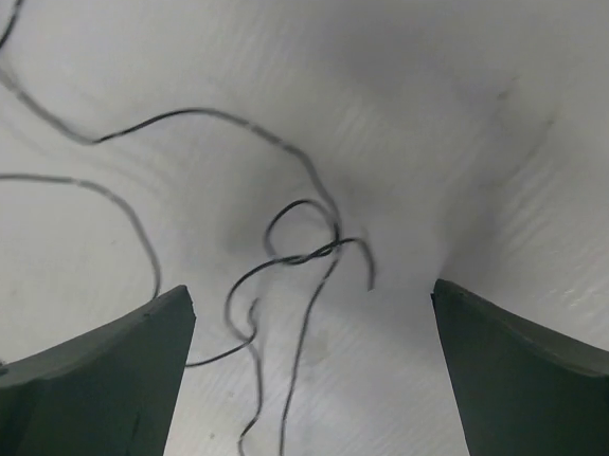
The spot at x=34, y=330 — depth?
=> Somewhere near 20.1 centimetres.
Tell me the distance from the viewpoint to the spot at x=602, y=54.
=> Depth: 11.9 centimetres.
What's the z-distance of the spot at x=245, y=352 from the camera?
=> Roughly 17.8 centimetres from the viewpoint.
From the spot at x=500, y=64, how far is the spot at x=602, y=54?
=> Close to 2.8 centimetres.
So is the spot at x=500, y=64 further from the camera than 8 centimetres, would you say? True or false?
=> True.
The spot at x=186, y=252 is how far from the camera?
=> Roughly 17.0 centimetres from the viewpoint.
